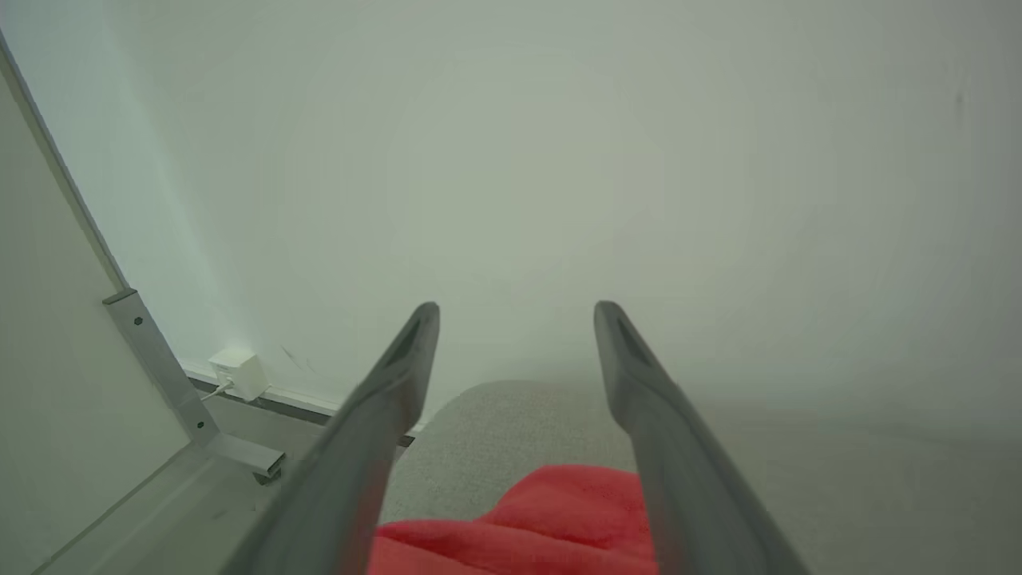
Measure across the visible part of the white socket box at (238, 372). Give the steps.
Physical size ≈ 11.5 cm
Edges: (228, 348), (251, 400)
Size in the image = sqrt((251 - 228)^2 + (400 - 348)^2) = 57 px
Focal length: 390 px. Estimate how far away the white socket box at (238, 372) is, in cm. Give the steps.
Distance = focal length * physical size / size in the image = 390 * 11.5 / 57 = 78.7 cm
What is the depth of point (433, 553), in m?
0.17
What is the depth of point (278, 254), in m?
0.61
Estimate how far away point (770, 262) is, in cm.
38.4
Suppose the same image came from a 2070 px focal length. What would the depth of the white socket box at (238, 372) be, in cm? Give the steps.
Distance = focal length * physical size / size in the image = 2070 * 11.5 / 57 = 417.6 cm
